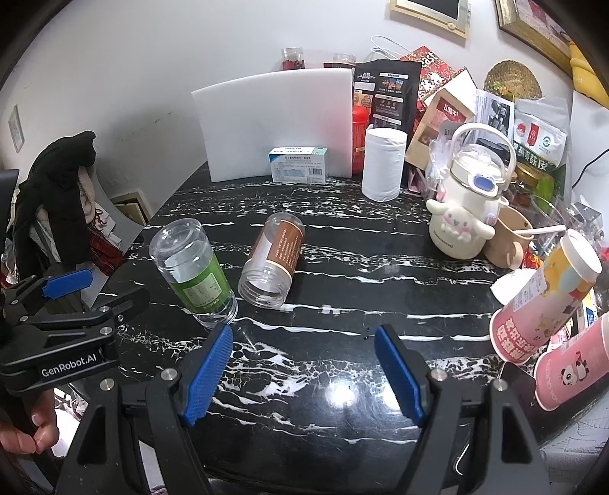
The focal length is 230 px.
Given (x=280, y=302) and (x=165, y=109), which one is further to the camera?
(x=165, y=109)

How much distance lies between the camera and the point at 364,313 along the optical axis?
0.27 m

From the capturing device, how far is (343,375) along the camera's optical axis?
224mm

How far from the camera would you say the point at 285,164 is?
0.47 m

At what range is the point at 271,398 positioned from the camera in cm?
21.2

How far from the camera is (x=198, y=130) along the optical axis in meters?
0.65

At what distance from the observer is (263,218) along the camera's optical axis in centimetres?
42.3

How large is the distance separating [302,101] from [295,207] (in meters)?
0.22

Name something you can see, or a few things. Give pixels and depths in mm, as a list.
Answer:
- small medicine box (299, 165): 470 mm
- green label (204, 289): 219 mm
- brown label (276, 260): 267 mm
- white foam board (278, 125): 442 mm
- white cartoon kettle (466, 207): 242 mm
- white roll (383, 163): 378 mm

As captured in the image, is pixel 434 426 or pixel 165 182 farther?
pixel 165 182

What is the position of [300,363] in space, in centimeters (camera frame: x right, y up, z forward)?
(-0.2, -10.9, 23.8)

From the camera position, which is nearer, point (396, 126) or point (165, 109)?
point (396, 126)

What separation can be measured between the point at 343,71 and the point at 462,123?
243mm

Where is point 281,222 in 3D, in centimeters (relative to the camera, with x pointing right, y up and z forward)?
(-2.9, 5.3, 30.7)

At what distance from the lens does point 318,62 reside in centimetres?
46.2

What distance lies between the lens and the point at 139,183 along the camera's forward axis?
0.84 m

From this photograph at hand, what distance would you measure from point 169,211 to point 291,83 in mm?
394

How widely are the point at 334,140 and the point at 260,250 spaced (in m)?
0.32
